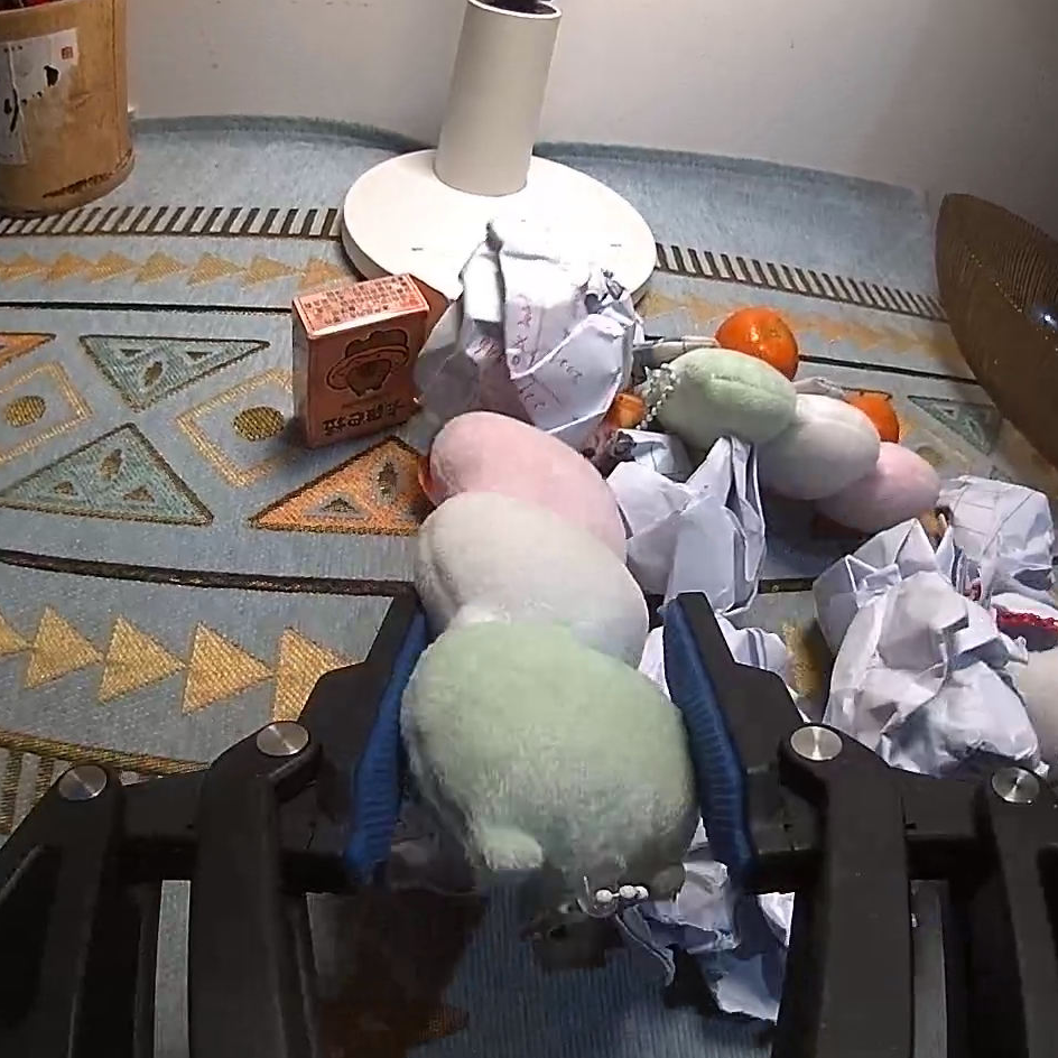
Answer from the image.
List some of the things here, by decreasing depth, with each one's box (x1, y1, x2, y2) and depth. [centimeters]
- orange fruit: [714, 307, 800, 379]; 28.6 cm
- orange fruit: [844, 390, 901, 443]; 26.4 cm
- crumpled white paper: [938, 475, 1056, 601]; 23.8 cm
- small orange box: [293, 276, 429, 446]; 20.5 cm
- crumpled white paper: [416, 219, 641, 447]; 19.0 cm
- crumpled white paper: [609, 438, 765, 612]; 18.4 cm
- crumpled white paper: [619, 612, 795, 1021]; 12.5 cm

